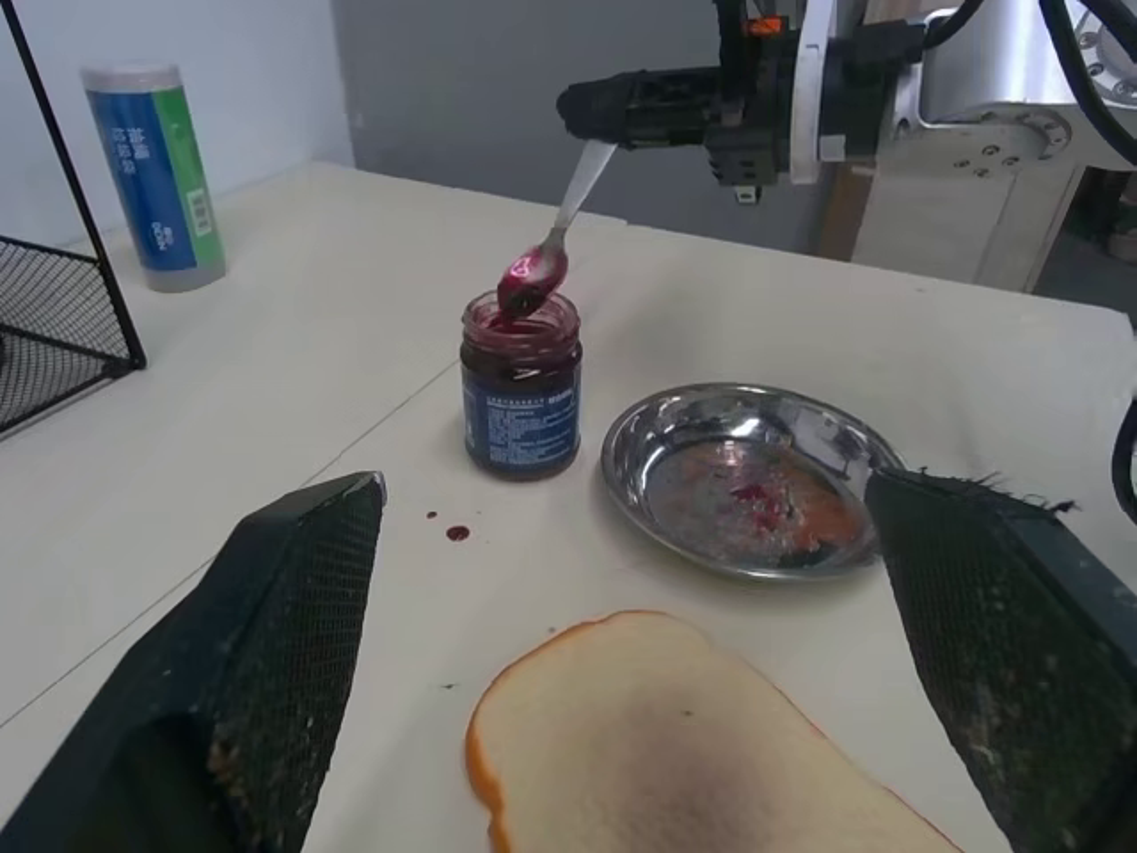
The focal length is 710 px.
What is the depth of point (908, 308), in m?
0.523
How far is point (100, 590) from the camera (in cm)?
28.6
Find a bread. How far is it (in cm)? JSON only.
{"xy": [629, 738], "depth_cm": 22.5}
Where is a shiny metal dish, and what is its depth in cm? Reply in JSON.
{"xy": [743, 478], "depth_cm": 34.4}
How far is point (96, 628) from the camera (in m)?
0.271
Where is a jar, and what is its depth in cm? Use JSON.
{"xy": [519, 363], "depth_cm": 30.8}
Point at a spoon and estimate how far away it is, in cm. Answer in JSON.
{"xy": [539, 271], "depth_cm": 30.4}
